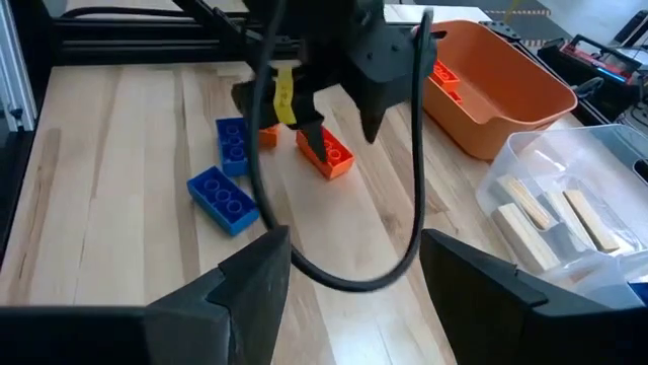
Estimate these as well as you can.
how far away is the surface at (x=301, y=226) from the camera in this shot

32.1cm

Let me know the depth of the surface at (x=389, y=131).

42.8cm

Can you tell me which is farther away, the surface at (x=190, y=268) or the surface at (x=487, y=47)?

the surface at (x=487, y=47)

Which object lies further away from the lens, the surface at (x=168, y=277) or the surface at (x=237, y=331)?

the surface at (x=168, y=277)

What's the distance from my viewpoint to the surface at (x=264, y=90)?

24.8cm

